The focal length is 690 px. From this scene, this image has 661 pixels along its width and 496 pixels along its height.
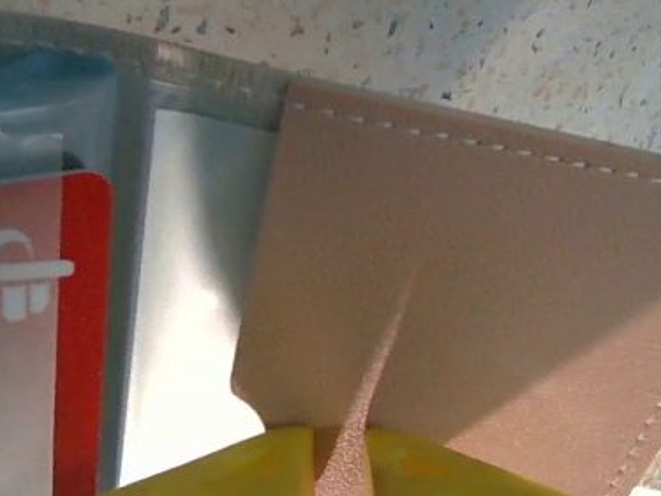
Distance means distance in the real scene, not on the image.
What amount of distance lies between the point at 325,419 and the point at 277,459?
13mm

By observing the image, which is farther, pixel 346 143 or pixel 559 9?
pixel 559 9

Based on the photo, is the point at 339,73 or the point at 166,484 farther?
the point at 339,73

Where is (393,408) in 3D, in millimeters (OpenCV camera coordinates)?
(8, 21, 89)

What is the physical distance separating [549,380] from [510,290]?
0.01 meters

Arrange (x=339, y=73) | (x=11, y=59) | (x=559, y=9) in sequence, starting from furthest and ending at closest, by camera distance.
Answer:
(x=559, y=9) > (x=339, y=73) > (x=11, y=59)

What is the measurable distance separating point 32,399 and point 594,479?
0.07 m

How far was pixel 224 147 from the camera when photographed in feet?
0.28

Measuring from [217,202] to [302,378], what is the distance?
25mm

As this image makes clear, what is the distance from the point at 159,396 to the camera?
0.10 meters

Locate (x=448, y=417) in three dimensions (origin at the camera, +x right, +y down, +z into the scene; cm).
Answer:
(1.5, 2.1, 8.9)

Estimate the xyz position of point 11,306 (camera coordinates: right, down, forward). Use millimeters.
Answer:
(-31, 6, 67)

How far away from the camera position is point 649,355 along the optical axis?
0.269 ft

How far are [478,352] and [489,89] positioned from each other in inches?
2.56

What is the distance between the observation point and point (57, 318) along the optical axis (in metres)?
0.07

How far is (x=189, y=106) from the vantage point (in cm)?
8.1

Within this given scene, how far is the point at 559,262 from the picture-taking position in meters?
0.08

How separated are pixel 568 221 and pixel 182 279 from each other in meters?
0.05

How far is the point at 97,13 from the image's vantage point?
0.07 m

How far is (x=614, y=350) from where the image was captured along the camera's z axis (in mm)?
82

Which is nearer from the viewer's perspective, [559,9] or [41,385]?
[41,385]

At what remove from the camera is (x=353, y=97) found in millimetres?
72

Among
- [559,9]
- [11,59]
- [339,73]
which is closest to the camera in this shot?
[11,59]
